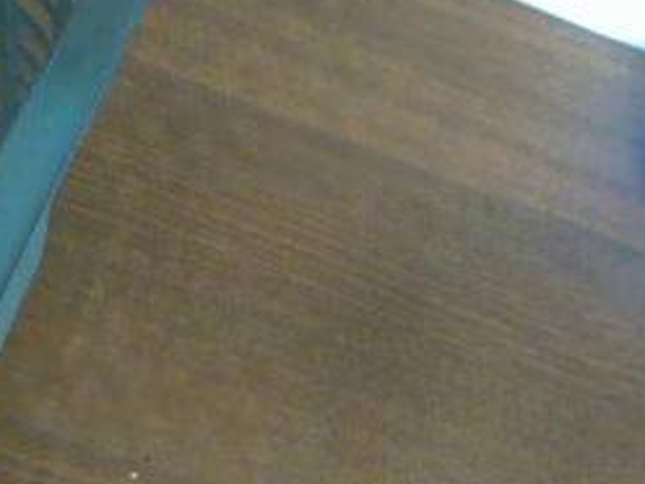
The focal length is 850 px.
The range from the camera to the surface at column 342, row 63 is 22.6in.
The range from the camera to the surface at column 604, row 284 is 22.4in.
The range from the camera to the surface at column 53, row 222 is 19.3in.
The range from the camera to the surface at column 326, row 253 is 20.8in.
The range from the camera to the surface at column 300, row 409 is 19.4in.
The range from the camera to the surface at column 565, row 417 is 21.0in.
